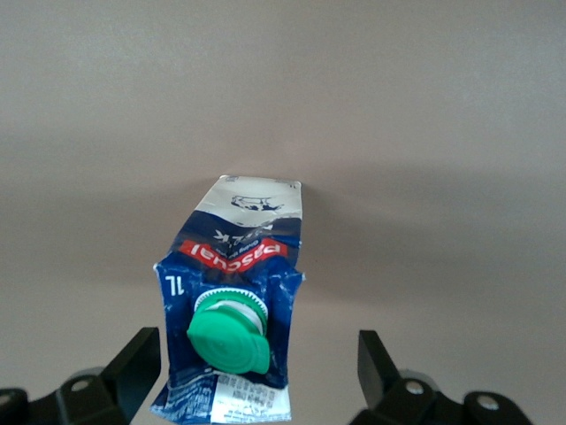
Is the milk at (235,300) nearer to the point the photo was taken from than the point at (453,13)? -> yep
From where this photo was taken, how far away is the point at (410,392)? In cm, please. -> 10.2
Quick sanity check: the point at (375,70) more than 20 cm out from the camera? -> yep
80 cm — is the point at (18,208) closer than that to the camera? -> yep
